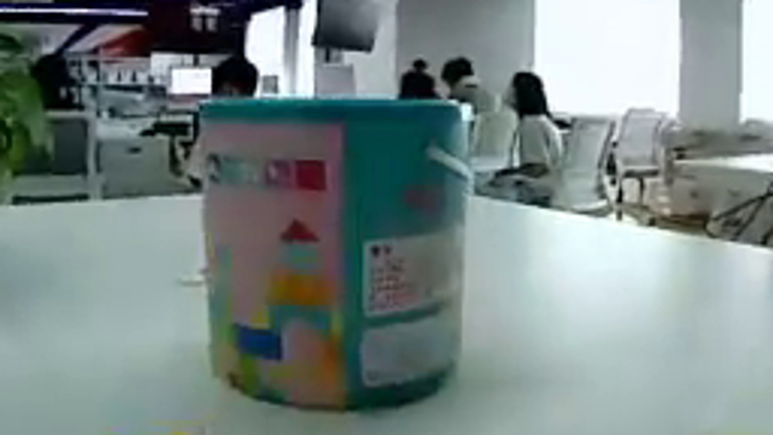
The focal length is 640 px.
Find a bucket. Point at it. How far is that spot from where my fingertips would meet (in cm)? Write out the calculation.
Where the fingertips would meet: at (418, 414), depth ≈ 12.4 cm
Bucket: at (333, 197), depth ≈ 37.9 cm
Forward = object depth − fingertip depth = 37.9 − 12.4 = 25.5 cm
Right of the fingertips ≈ -5.6 cm
Down from the fingertips ≈ -3.3 cm
Distance = √(forward² + right² + down²) = √(25.5² + (-5.6)² + (-3.3)²) = 26.3 cm
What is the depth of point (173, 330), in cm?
51.7
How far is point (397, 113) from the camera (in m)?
0.39
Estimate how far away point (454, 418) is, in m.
0.40
